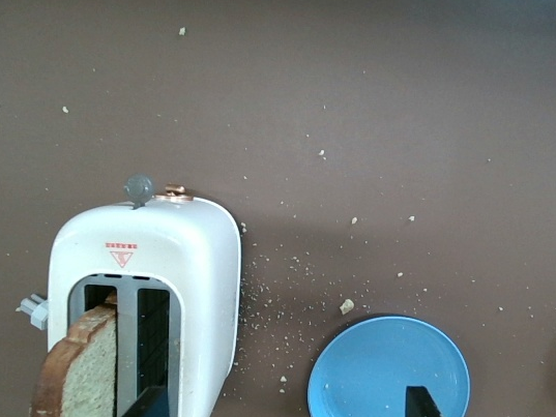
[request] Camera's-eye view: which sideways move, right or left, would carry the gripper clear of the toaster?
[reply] Right.
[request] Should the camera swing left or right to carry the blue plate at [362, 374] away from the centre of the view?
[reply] Left.
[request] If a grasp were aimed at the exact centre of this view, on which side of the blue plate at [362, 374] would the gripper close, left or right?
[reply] Left.
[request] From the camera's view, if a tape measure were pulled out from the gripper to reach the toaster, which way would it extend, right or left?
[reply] Left.
